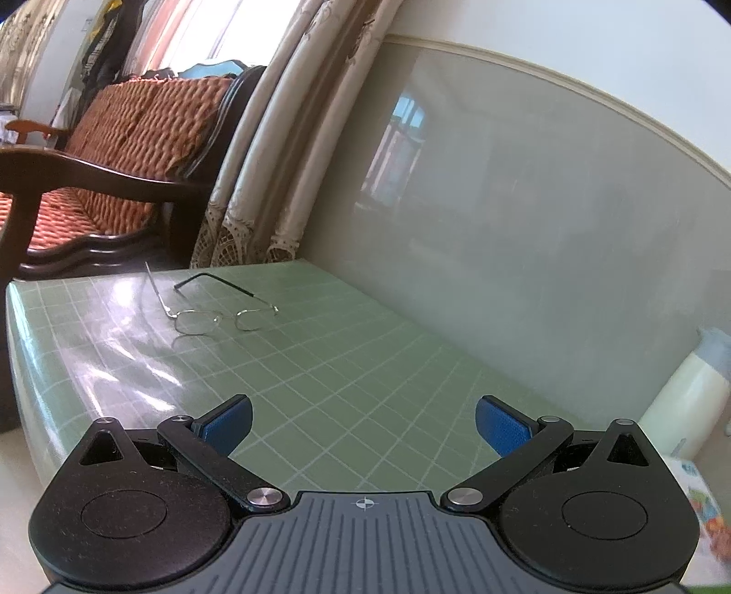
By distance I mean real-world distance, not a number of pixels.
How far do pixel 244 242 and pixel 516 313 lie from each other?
517 mm

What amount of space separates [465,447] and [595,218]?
1.420 ft

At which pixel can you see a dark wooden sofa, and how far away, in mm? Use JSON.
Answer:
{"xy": [114, 151], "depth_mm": 807}

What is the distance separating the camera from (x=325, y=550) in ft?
0.151

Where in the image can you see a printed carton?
(703, 507)

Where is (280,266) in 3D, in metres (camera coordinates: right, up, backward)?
(-0.145, 0.084, -0.572)

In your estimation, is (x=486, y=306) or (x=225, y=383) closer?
(x=225, y=383)

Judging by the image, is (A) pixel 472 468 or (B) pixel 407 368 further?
(B) pixel 407 368

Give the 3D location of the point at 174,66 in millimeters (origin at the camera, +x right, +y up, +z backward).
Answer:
(-886, 1159, -1078)

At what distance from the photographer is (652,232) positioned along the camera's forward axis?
40.8 cm

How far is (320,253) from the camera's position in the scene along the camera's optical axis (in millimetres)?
704

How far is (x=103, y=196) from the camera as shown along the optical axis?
2.531ft

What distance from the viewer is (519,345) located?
1.786ft

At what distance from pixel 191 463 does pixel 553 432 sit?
9.8 cm

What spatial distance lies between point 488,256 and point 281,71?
0.522 metres

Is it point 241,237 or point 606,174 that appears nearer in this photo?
point 606,174

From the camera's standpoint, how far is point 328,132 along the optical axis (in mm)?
585

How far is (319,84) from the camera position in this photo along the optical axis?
1.811 feet

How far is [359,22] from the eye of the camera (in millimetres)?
503
